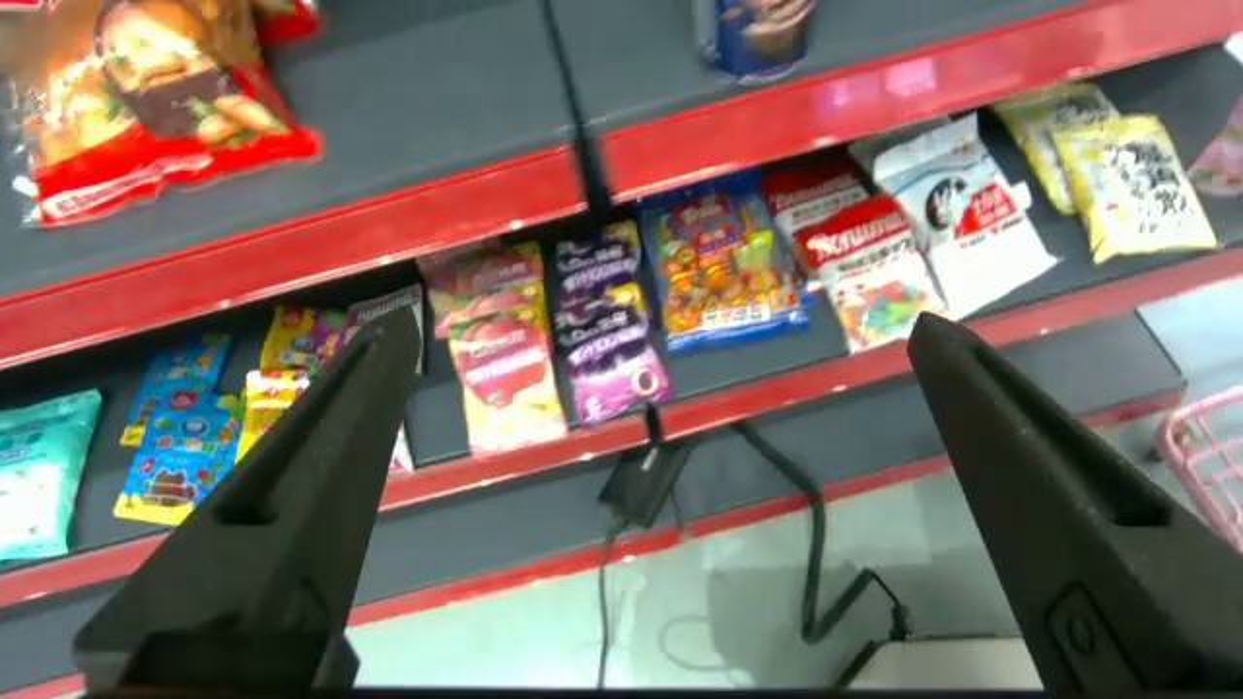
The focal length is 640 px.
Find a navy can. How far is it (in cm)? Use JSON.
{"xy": [748, 30], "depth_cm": 32.1}
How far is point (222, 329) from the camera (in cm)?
85.5
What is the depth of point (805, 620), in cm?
104.3
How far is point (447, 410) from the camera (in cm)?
76.1
